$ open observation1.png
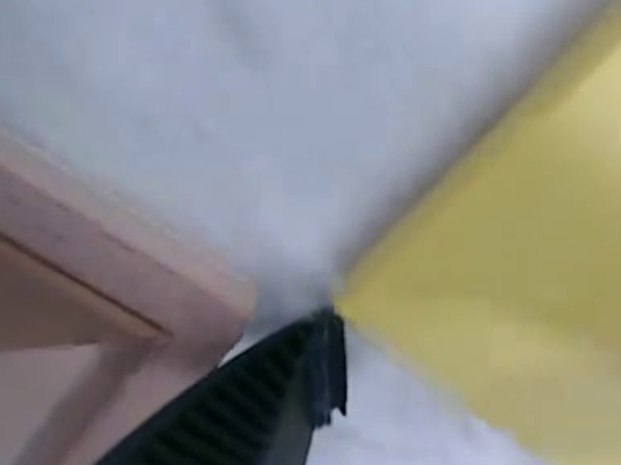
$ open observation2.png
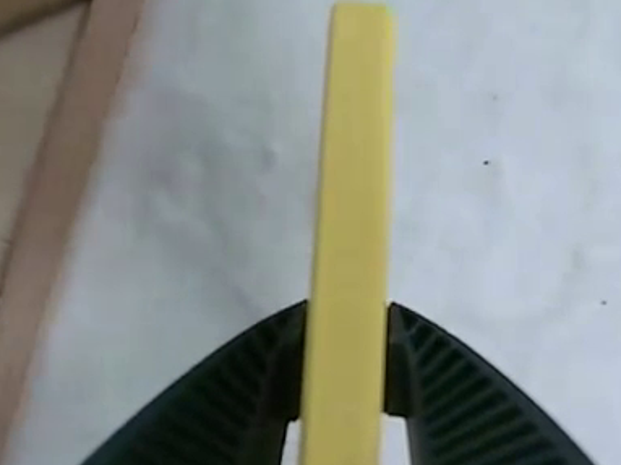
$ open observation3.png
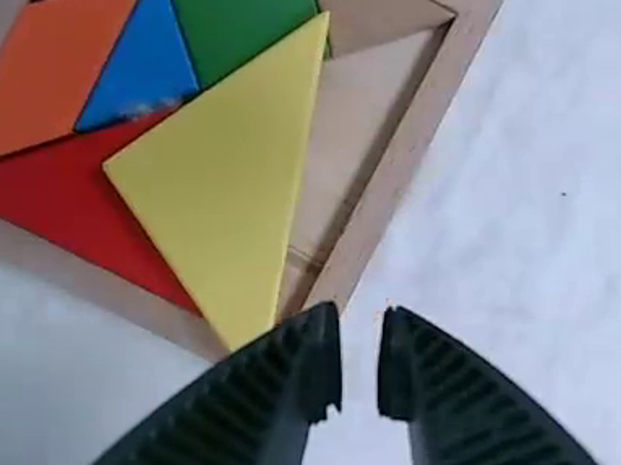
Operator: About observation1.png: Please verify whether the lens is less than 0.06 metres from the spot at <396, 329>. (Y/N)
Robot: N
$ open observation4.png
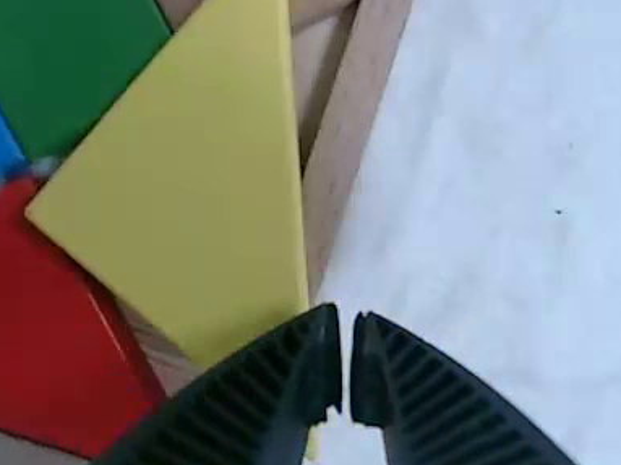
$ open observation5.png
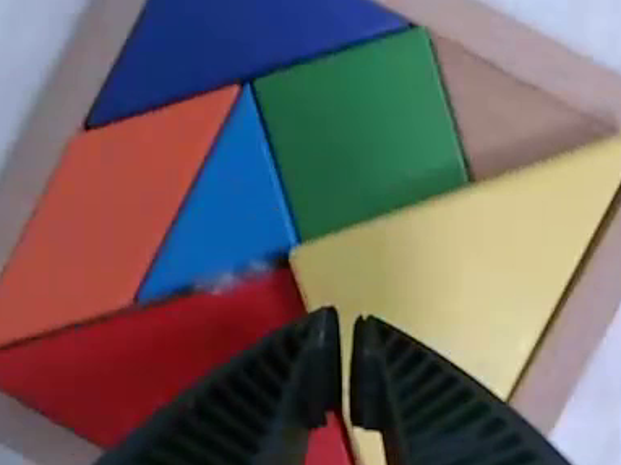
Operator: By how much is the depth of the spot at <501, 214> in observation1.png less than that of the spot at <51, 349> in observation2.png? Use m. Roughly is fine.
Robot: 0.06
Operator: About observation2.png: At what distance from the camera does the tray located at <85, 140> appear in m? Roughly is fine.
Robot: 0.16
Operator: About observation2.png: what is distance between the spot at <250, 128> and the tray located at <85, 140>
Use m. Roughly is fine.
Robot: 0.04
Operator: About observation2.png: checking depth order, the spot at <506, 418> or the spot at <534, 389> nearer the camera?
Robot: spot at <506, 418>
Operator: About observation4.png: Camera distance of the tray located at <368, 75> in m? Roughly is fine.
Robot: 0.14
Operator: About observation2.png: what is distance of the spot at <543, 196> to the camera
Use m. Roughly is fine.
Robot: 0.15
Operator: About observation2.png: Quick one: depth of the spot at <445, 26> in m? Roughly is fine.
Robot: 0.15
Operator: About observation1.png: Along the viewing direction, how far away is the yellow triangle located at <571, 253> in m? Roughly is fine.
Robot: 0.11
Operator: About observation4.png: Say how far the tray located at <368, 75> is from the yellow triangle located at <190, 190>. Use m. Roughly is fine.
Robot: 0.04
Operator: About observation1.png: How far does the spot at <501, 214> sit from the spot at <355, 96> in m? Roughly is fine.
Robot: 0.03
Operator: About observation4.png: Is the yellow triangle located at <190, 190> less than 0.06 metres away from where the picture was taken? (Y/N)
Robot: N
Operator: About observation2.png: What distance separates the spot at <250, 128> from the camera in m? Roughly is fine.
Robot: 0.16
